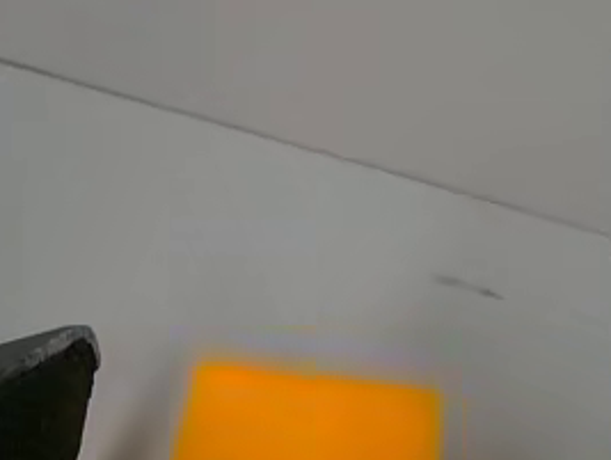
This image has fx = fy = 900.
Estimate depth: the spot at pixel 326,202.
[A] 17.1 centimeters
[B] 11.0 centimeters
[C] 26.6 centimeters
[A] 17.1 centimeters
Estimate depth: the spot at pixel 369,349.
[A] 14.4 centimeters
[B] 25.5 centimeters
[A] 14.4 centimeters
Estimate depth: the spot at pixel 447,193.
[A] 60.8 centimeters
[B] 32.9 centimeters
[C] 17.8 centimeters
[C] 17.8 centimeters
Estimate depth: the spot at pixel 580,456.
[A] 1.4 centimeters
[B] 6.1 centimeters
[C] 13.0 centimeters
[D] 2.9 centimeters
[C] 13.0 centimeters
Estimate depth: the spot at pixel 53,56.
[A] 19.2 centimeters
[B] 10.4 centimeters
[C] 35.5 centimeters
[A] 19.2 centimeters
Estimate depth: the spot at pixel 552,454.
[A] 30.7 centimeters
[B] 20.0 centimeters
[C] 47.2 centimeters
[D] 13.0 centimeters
[D] 13.0 centimeters
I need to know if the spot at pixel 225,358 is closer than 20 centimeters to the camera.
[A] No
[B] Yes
[B] Yes
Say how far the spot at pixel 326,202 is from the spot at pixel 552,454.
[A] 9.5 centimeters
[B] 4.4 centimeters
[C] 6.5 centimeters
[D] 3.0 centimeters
[C] 6.5 centimeters
